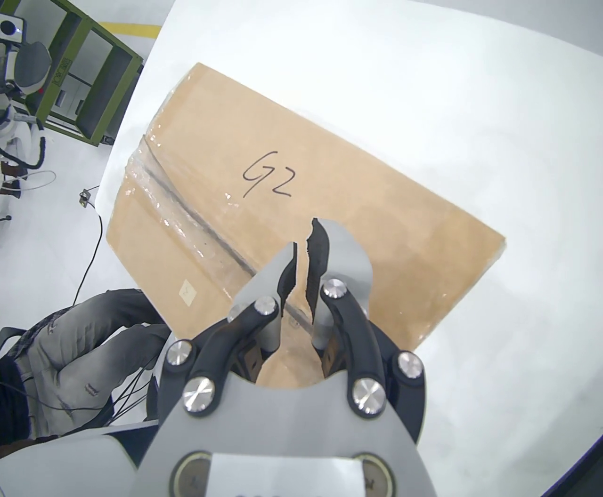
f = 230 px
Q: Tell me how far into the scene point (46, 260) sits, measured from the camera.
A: 180.7 centimetres.
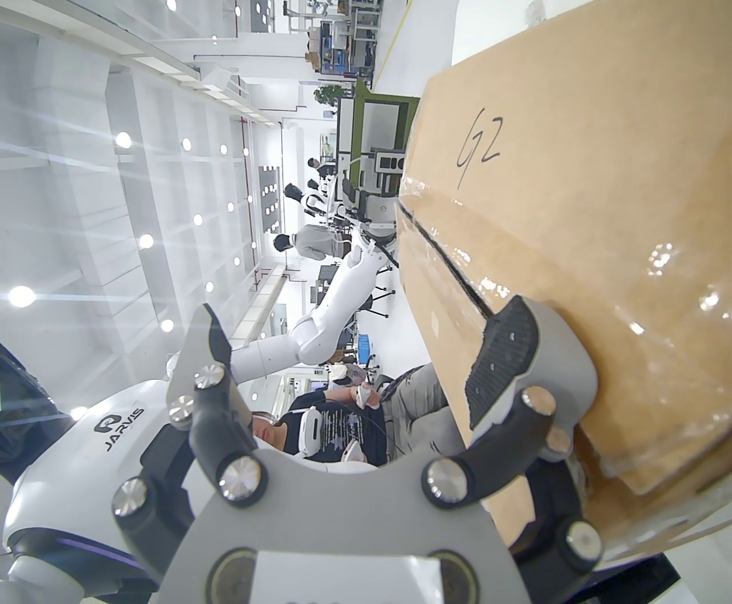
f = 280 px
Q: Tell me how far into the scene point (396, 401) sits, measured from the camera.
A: 105.9 centimetres.
